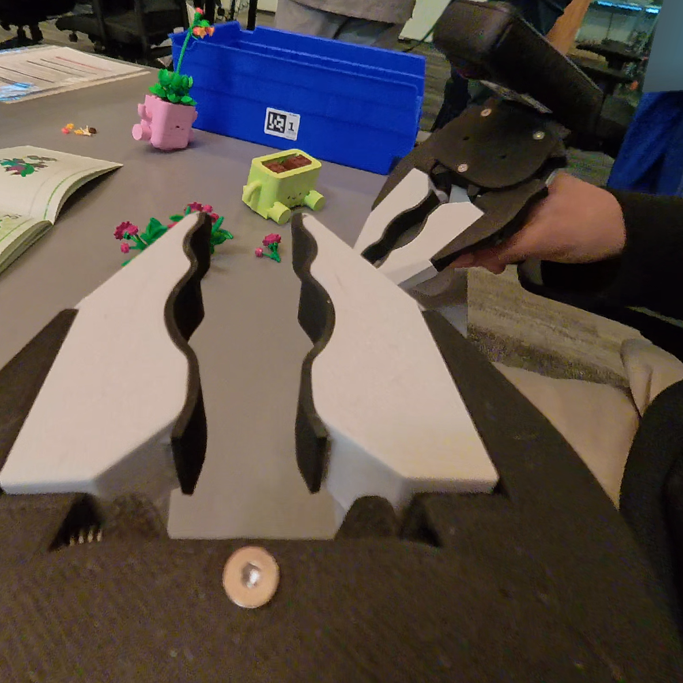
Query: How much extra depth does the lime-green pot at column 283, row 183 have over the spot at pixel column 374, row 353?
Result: roughly 28.5 cm
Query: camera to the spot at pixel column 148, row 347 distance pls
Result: roughly 8.1 cm
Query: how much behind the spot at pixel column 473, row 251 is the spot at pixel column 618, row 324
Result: roughly 145.1 cm
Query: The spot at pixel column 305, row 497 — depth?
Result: roughly 21.9 cm
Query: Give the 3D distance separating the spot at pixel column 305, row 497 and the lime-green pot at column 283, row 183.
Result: roughly 25.5 cm
